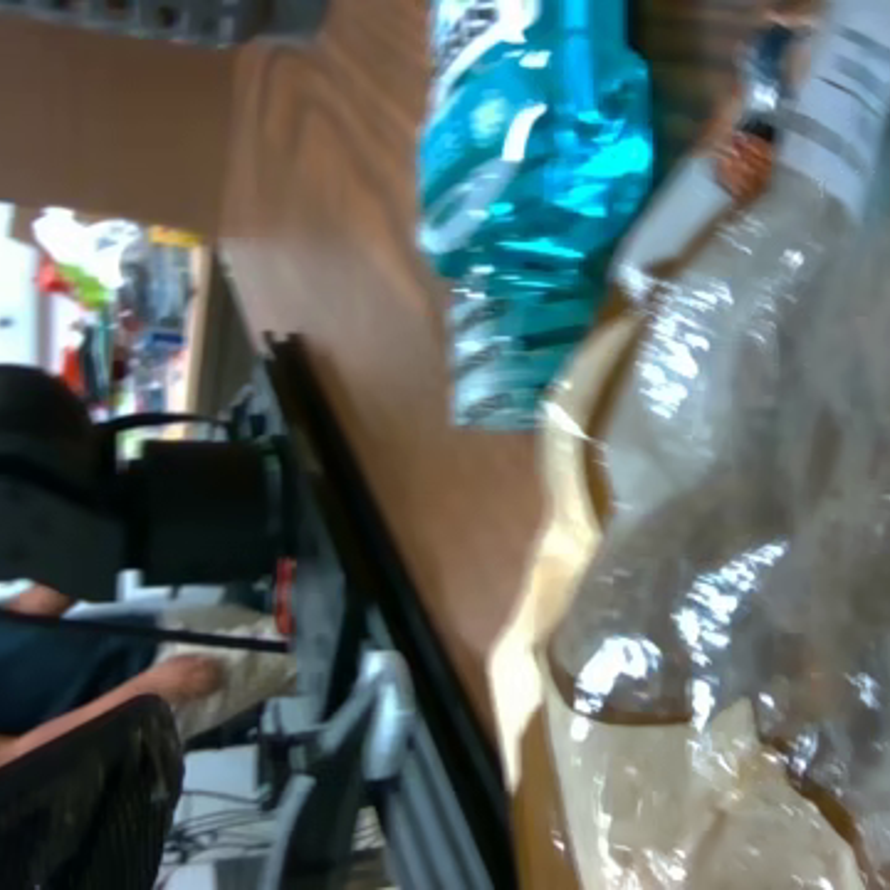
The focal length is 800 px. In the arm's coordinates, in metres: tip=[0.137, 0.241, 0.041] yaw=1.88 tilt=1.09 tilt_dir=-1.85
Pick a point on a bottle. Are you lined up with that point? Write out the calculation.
Bottle: at (537, 152)
Where the gripper would land if lowered straight down: (866, 685)
Gap right in the image ~ -0.056 m
Gap up in the image ~ 0.100 m
Image right, in the arm's axes = (cos(yaw), sin(yaw)) = (cos(1.88), sin(1.88)) = (-0.304, 0.953)
Image up, in the arm's axes = (-sin(yaw), cos(yaw)) = (-0.953, -0.304)
Move = gap right * image right + gap up * image up = -0.056 * (-0.304, 0.953) + 0.100 * (-0.953, -0.304) = (-0.078, -0.084) m
Goal = tip + move = (0.137, 0.241) + (-0.078, -0.084) = (0.059, 0.157) m
Length of the move = sqrt((-0.078)**2 + (-0.084)**2) = 0.115 m
Lined up (within 0.02 m)? 0.115 >= 0.02, so no
